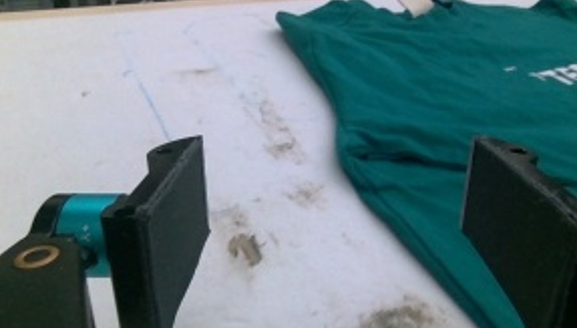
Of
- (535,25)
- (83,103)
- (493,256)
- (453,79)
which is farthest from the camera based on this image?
(535,25)

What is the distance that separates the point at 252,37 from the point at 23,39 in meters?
0.162

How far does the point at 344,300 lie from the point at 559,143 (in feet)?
0.567

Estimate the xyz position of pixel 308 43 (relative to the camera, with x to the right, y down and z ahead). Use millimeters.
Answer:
(15, -86, 311)

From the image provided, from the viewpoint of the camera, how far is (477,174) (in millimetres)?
102

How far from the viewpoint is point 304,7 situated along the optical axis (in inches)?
16.06

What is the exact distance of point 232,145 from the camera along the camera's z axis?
0.225 m

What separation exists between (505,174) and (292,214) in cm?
11.0

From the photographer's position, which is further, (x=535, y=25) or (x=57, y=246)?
(x=535, y=25)

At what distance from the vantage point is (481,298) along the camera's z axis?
156 mm

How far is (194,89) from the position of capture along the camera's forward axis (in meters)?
0.266

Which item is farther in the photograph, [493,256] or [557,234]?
[493,256]

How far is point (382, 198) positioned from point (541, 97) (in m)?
0.172

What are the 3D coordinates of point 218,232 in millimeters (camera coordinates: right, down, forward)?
(-28, 28, 178)

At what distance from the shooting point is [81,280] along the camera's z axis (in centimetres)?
6.3

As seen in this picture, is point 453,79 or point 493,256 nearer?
point 493,256

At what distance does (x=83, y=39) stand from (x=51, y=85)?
71 millimetres

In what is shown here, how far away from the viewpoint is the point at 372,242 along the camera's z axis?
0.180m

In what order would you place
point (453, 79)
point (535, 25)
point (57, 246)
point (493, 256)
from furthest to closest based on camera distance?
point (535, 25) → point (453, 79) → point (493, 256) → point (57, 246)

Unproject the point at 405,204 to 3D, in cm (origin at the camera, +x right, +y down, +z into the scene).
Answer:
(5.2, 1.8, 19.5)

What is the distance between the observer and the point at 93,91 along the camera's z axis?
0.839 ft

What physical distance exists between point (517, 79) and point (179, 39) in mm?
250

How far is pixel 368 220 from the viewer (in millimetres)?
190
